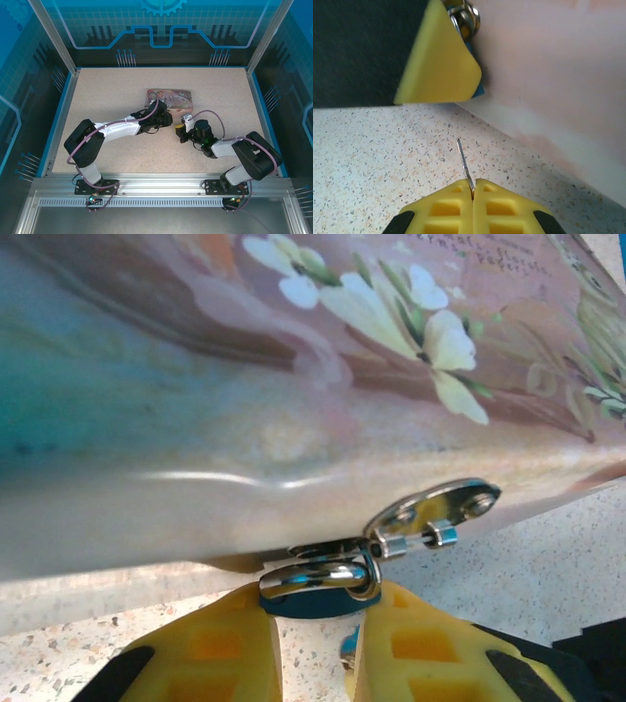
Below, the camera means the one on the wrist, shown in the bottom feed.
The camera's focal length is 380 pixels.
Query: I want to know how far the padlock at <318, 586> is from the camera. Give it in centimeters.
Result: Around 6.8 cm.
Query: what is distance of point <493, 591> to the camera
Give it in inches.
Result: The depth is 10.5 in.
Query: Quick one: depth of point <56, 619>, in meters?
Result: Around 0.136 m.
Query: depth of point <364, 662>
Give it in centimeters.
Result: Approximately 6.0 cm.
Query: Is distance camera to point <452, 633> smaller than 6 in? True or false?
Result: True
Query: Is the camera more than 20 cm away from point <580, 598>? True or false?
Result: True
